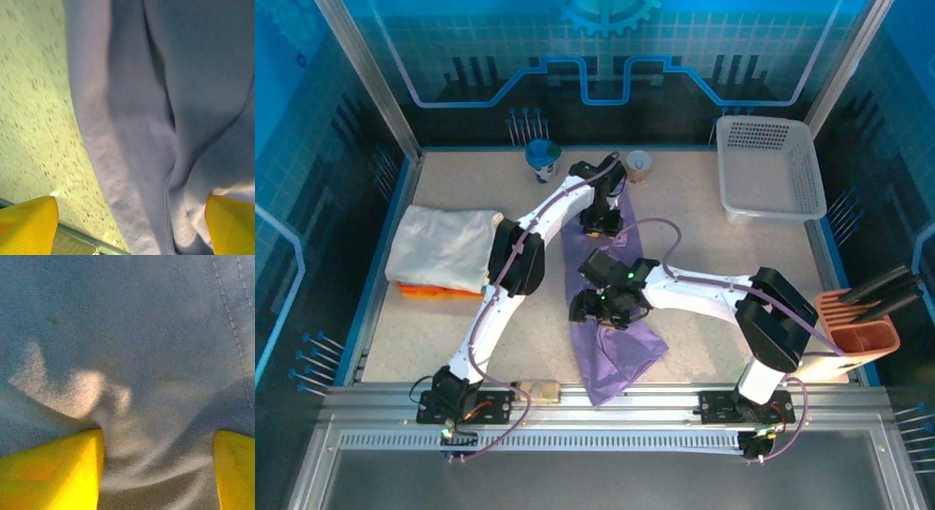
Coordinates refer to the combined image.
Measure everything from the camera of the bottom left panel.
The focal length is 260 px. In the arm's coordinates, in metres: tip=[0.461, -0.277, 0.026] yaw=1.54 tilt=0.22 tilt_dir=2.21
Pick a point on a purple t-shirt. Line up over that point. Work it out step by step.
Purple t-shirt: pixel (160, 321)
Going straight down, the gripper lands at: (157, 443)
Error right in the picture ≈ 0.001 m
Error up in the picture ≈ 0.044 m
Picture right, in the arm's axes = (cos(yaw), sin(yaw)) = (cos(1.54), sin(1.54)) = (0.031, 1.000)
Picture up, in the arm's axes = (-sin(yaw), cos(yaw)) = (-1.000, 0.031)
Move = error right × picture right + error up × picture up = 0.001 × (0.031, 1.000) + 0.044 × (-1.000, 0.031) = (-0.044, 0.002) m
Goal = tip + move = (0.461, -0.277) + (-0.044, 0.002) = (0.417, -0.275) m
Length of the move = √((-0.044)² + 0.002²) = 0.044 m
Lined up before moving (within 0.02 m)? 0.044 ≥ 0.02, so no
